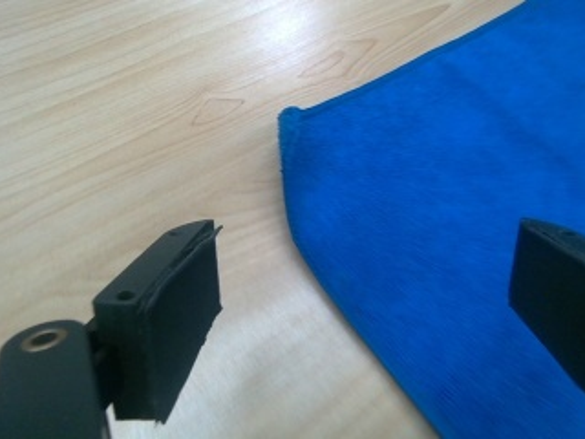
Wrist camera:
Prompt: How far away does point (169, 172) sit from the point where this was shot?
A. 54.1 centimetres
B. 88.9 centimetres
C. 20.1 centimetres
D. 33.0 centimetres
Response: C

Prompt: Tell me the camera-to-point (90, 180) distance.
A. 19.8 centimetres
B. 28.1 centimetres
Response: A

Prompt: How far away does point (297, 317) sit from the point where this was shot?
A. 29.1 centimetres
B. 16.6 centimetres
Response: B

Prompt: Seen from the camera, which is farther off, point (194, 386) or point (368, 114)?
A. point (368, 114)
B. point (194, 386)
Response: A

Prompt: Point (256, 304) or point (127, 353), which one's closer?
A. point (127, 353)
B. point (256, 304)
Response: A

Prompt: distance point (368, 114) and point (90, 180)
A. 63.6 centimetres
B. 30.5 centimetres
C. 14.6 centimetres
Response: C

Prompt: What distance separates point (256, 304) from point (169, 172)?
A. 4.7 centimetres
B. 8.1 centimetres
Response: B

